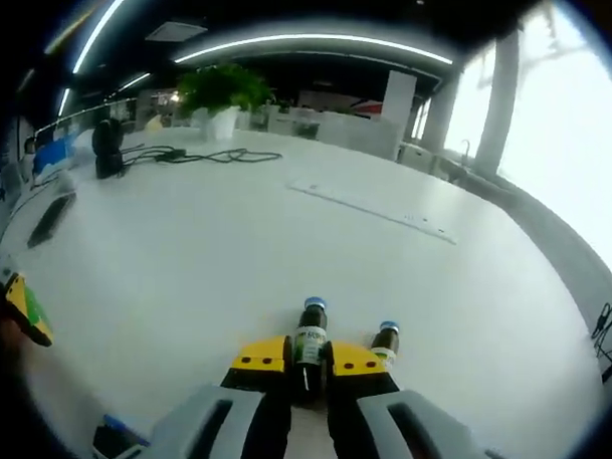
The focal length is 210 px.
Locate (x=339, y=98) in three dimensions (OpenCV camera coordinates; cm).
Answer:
(72.7, -303.2, 420.6)

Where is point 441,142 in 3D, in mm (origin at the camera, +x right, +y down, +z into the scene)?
(2533, -1691, 3178)

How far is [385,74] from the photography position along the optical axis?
3.615 meters

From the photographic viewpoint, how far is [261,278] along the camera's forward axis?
0.168 metres

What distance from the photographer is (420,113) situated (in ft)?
12.769

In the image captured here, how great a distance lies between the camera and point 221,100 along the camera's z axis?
569mm

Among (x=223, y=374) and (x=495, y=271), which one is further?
(x=495, y=271)

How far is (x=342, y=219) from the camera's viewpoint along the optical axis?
277 mm

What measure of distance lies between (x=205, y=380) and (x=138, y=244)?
6.39 inches

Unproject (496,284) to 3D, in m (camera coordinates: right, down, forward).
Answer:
(0.257, 0.073, 0.193)

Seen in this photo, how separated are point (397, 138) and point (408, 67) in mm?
4167

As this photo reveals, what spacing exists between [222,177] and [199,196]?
0.089 metres

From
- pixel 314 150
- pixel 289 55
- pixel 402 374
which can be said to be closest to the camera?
pixel 402 374

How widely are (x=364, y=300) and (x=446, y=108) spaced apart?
472.4 cm

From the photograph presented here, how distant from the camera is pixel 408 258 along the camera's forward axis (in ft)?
0.725

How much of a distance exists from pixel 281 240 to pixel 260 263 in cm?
4.3

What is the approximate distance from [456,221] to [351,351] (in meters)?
0.402

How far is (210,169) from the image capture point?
0.394 m

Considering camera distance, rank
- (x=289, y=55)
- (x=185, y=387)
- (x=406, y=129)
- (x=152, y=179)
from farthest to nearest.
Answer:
(x=406, y=129)
(x=289, y=55)
(x=152, y=179)
(x=185, y=387)

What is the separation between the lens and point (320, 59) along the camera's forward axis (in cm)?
358.4

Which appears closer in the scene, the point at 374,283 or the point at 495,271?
the point at 374,283

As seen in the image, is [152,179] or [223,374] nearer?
[223,374]

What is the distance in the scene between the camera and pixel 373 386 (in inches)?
2.30
